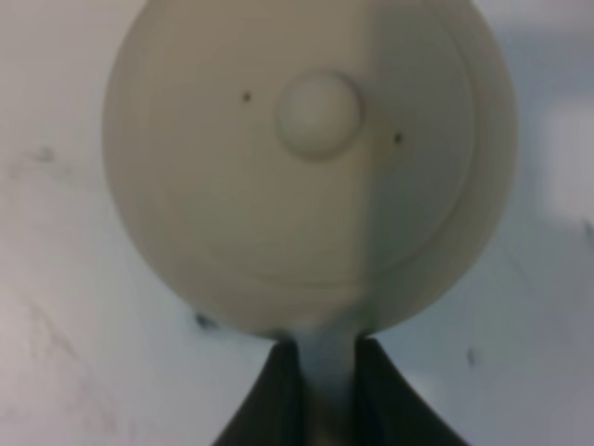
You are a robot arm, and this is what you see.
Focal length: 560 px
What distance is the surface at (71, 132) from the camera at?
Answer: 20.2 cm
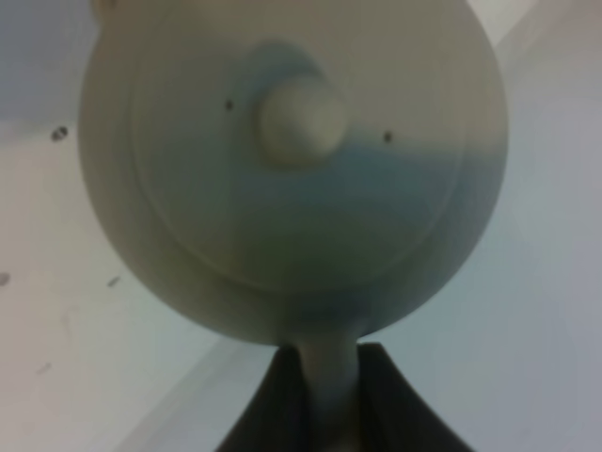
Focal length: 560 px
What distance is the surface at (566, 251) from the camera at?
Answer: 44.8 cm
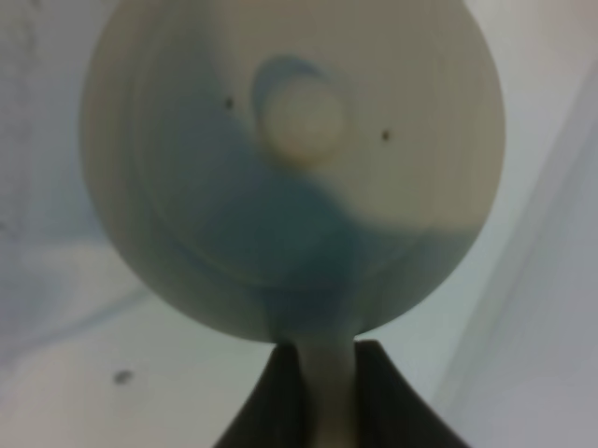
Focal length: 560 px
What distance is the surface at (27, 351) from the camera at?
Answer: 19.0 cm
